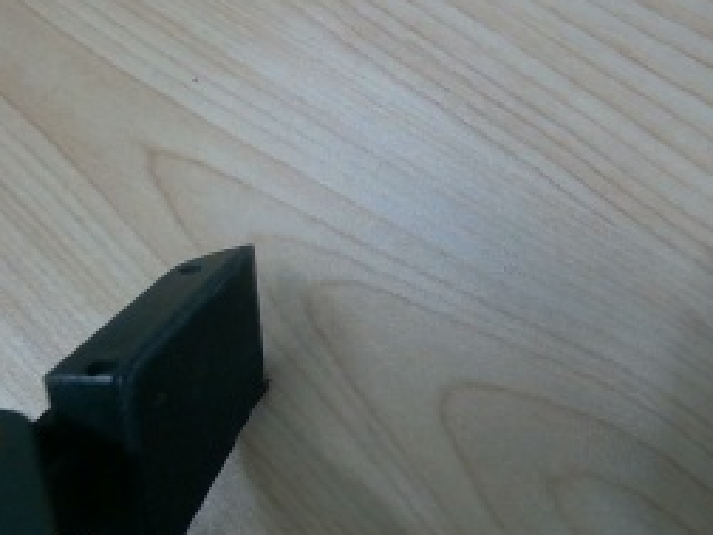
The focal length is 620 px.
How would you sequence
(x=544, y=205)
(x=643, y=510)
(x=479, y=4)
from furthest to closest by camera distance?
(x=479, y=4)
(x=544, y=205)
(x=643, y=510)

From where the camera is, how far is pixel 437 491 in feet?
0.303

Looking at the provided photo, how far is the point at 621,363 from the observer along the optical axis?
0.317 feet

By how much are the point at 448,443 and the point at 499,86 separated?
74 millimetres

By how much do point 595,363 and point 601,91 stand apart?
6.0cm

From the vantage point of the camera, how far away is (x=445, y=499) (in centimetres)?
9.2

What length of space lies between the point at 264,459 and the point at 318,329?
0.073 feet

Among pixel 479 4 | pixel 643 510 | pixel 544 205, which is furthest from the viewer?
pixel 479 4

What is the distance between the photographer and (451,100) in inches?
4.96

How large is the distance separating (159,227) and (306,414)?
4.7 centimetres

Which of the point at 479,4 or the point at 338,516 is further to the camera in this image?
the point at 479,4

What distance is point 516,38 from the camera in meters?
0.132

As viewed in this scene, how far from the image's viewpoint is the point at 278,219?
0.118 m

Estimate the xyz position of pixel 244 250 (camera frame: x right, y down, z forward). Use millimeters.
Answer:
(-16, -2, 91)

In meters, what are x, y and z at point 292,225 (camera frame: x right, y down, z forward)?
(-0.011, -0.008, 0.117)

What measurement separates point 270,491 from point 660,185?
8.8 cm

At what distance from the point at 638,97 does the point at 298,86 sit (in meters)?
0.072

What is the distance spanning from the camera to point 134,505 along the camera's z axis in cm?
6.6

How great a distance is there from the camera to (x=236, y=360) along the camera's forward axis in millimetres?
85

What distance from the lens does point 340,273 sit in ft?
0.365

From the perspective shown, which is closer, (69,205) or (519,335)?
(519,335)

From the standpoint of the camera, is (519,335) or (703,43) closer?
(519,335)

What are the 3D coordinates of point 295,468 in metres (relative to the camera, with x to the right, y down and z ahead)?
(-0.009, 0.031, 0.097)
